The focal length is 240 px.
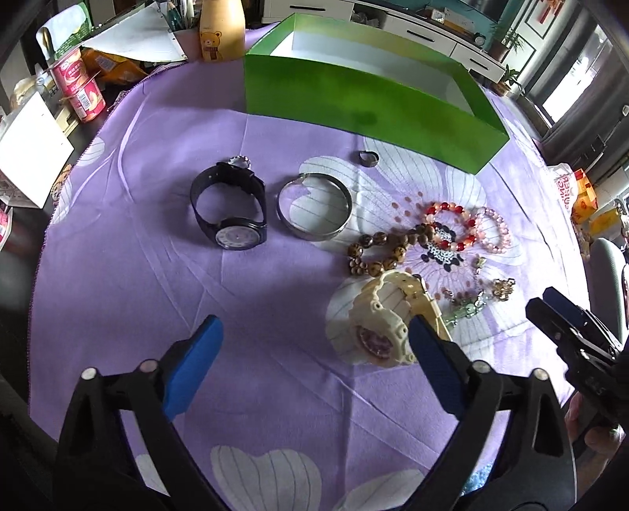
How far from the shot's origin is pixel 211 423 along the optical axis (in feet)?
0.39

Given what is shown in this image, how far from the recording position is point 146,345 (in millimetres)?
131

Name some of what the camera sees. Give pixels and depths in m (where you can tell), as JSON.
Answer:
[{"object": "cream watch", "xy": [383, 322], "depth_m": 0.124}, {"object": "silver bangle", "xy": [314, 212]}, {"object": "bear-printed bottle", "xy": [221, 29]}, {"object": "black watch", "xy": [230, 208], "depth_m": 0.179}, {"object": "small ring", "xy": [368, 158]}]

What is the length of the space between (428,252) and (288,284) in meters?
0.12

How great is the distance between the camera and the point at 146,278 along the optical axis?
0.15 meters

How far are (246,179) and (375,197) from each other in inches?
4.28

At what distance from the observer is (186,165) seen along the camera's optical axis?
18.7 centimetres

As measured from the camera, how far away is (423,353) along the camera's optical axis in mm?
91

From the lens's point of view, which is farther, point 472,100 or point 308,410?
point 472,100

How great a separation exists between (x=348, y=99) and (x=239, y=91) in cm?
13.9

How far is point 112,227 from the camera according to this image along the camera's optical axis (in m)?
0.16

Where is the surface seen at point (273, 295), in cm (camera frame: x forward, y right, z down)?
(16.0, -2.7, 3.1)

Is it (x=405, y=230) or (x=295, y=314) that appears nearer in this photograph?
(x=295, y=314)

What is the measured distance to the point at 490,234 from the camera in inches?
8.35

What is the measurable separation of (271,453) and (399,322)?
0.12m

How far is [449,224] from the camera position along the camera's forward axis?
206 millimetres

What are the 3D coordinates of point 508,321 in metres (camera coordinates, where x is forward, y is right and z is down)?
(0.177, 0.195, 0.073)

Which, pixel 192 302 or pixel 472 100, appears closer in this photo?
pixel 192 302
